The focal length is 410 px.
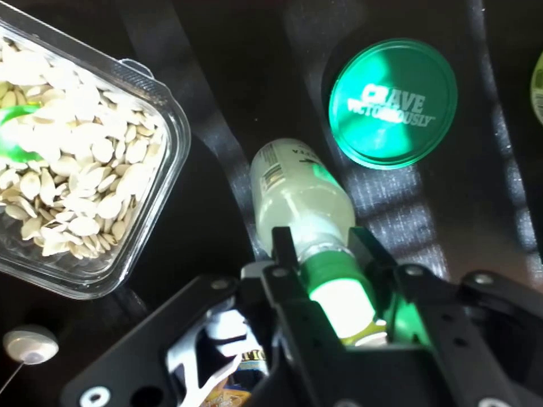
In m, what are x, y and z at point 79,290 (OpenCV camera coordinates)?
(-0.120, 0.055, 0.252)

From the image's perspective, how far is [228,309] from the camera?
0.115m

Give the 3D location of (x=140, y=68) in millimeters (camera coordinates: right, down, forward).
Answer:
(-89, -92, 278)

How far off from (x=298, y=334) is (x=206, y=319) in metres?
0.026

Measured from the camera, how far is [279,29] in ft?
0.911

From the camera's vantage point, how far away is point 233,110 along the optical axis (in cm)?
29.3

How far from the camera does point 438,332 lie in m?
0.095

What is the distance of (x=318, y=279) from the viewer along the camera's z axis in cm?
13.8

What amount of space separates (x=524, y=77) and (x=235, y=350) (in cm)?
29.4

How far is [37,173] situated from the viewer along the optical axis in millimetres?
246

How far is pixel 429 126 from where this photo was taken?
0.304 meters

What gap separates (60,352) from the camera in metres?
0.354

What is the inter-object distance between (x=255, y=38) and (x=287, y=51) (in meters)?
0.023

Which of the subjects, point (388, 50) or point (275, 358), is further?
point (388, 50)

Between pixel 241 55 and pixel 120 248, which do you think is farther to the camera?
pixel 241 55

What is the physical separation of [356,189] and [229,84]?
0.124 meters

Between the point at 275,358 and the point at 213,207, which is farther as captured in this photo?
the point at 213,207

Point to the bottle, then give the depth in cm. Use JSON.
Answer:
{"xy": [301, 186], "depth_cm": 20.1}
